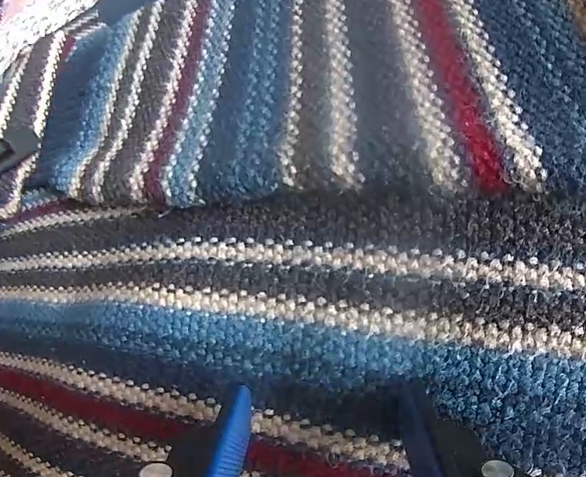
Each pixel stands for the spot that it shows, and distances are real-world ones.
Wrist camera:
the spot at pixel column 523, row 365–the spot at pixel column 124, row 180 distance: 16 centimeters.
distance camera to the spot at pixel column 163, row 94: 19 centimeters.
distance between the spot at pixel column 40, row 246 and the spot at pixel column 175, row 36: 13 centimeters.
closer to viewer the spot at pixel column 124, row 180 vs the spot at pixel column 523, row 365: The spot at pixel column 523, row 365.
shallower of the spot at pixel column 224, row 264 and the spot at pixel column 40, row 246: The spot at pixel column 224, row 264.
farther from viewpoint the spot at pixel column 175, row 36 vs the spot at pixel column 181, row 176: The spot at pixel column 175, row 36.
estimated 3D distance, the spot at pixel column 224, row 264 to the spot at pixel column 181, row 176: 4 centimeters.
